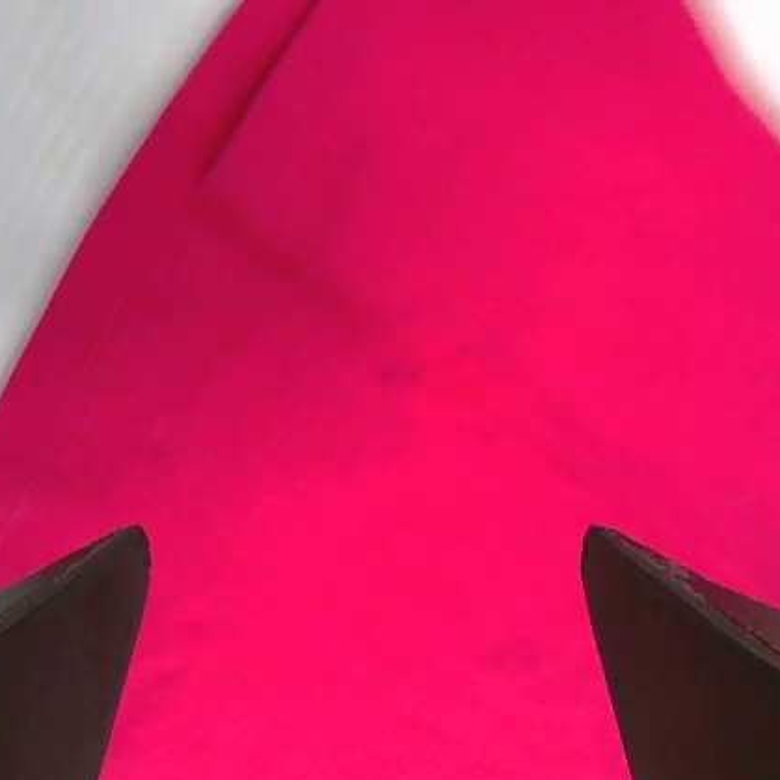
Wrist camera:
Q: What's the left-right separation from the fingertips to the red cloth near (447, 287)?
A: Right by 24 mm.
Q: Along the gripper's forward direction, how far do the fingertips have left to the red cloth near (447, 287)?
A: Around 95 mm.
